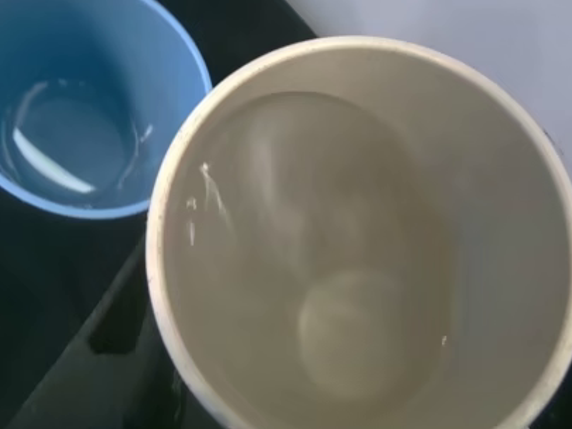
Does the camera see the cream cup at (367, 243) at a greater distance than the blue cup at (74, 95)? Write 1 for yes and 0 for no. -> 0
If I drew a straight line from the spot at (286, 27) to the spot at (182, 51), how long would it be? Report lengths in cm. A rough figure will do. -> 16
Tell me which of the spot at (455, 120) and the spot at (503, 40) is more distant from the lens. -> spot at (503, 40)
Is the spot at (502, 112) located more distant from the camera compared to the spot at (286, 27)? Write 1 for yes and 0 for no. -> 0
